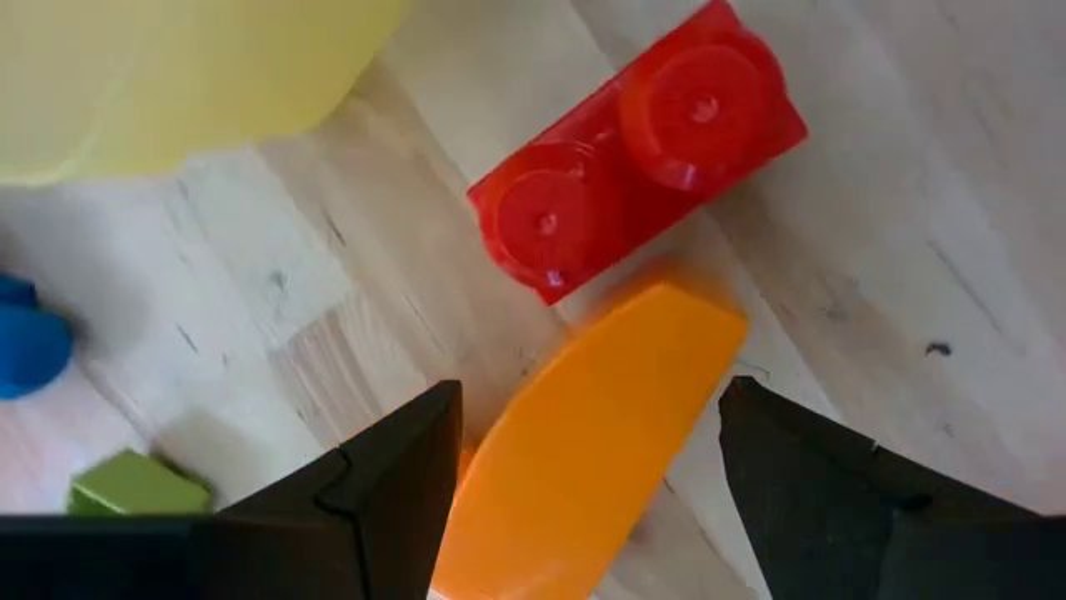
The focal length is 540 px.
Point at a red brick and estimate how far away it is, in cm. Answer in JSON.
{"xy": [642, 142], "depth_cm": 9.1}
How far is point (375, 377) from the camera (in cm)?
15.6
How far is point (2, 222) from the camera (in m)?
0.167
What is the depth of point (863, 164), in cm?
11.8
